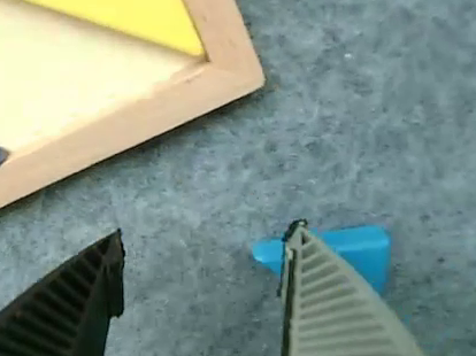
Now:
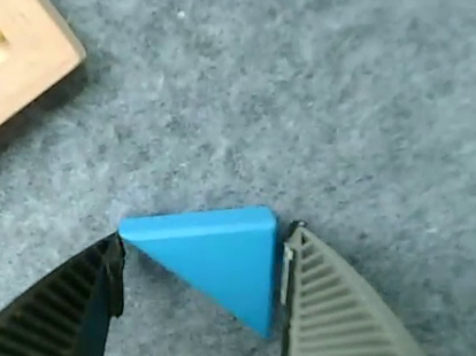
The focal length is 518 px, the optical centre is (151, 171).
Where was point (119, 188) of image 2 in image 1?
[249, 193]
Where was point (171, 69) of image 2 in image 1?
[326, 99]
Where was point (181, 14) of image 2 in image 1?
[348, 55]
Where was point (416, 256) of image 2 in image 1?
out of view
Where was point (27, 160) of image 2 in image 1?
[175, 156]
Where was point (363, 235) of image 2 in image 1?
[441, 260]
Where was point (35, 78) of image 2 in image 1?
[221, 93]
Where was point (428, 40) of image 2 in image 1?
out of view
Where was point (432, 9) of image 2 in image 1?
out of view
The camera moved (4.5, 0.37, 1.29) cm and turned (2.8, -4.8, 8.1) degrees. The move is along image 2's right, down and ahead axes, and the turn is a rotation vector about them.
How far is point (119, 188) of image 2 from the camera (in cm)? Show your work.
In image 1: (249, 193)
Lens distortion: small
Without the rotation = (249, 193) rotated by (-2.8, 4.8, -8.1) degrees = (299, 202)
Shift in x = 299 − 119 = 180 px
Pixels from centre = 299 − 151 = 148 px
Depth = (focal length × move right − pixels from centre × move ahead) ÷ shift = (518 × 4.5 − 148 × 1.29) ÷ 180 = (2331 − 190.92) ÷ 180 = 2140.08 ÷ 180 = 11.9 cm
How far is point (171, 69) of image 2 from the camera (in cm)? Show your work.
In image 1: (326, 99)
Lens distortion: small
Without the rotation = (326, 99) rotated by (-2.8, 4.8, -8.1) degrees = (364, 95)
Shift in x = 364 − 171 = 193 px
Pixels from centre = 364 − 151 = 213 px
Depth = (focal length × move right − pixels from centre × move ahead) ÷ shift = (518 × 4.5 − 213 × 1.29) ÷ 193 = (2331 − 274.77) ÷ 193 = 2056.23 ÷ 193 = 10.7 cm
